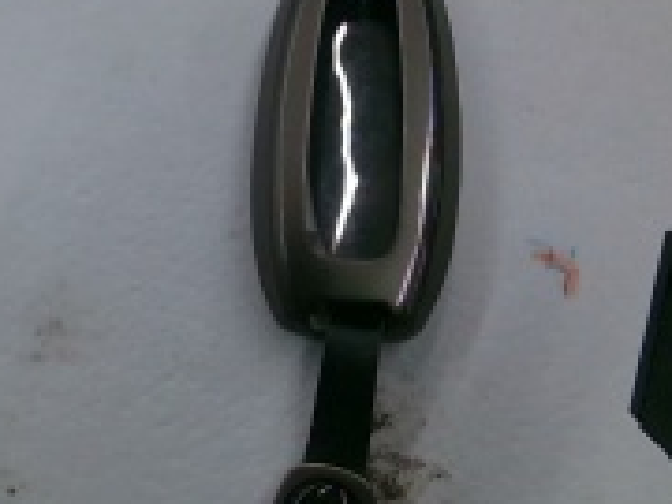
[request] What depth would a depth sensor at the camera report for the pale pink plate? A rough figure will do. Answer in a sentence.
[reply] This image doesn't seem to have a pale pink plate in it.
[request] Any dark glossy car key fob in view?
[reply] Yes
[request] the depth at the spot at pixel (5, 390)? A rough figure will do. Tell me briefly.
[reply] Depth: 7 inches.
